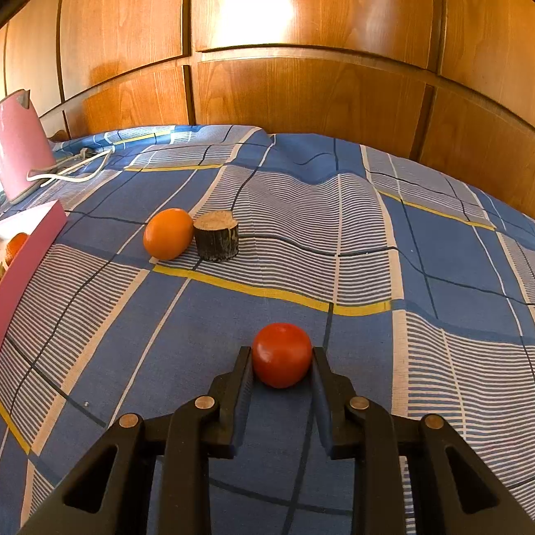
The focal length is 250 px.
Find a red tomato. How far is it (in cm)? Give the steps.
Location: (280, 348)
Edge pixels: (282, 323), (282, 387)
Size in pixels = 387 - 323 = 64 px
Real size ≈ 3.0 cm
Depth = focal length × real size / size in pixels = 250 × 3.0 / 64 = 11.7 cm
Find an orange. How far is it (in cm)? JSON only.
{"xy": [168, 231], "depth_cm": 15.9}
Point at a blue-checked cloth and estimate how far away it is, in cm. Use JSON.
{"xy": [436, 296], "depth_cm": 15.7}
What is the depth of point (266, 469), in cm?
8.6
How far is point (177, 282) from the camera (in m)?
0.157
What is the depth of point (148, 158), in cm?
29.5
